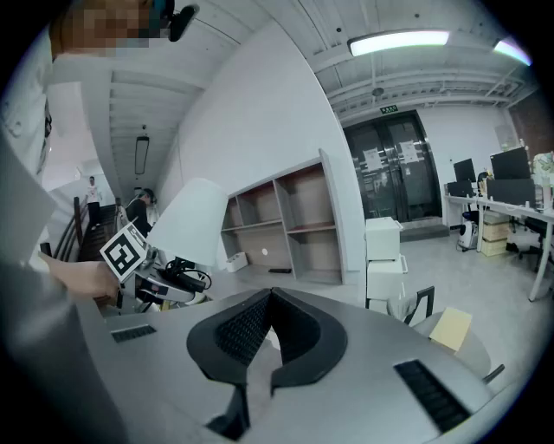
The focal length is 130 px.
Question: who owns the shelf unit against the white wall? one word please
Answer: unknown

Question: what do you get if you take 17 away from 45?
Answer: 28

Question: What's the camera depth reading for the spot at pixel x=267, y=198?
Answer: Looks like 848 mm.

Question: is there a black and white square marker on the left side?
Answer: yes, there is

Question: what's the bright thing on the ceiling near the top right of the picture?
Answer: a long ceiling light

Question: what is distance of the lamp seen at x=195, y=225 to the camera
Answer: Around 222 mm.

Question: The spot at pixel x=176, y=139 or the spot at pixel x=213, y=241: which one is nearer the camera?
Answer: The spot at pixel x=213, y=241 is nearer.

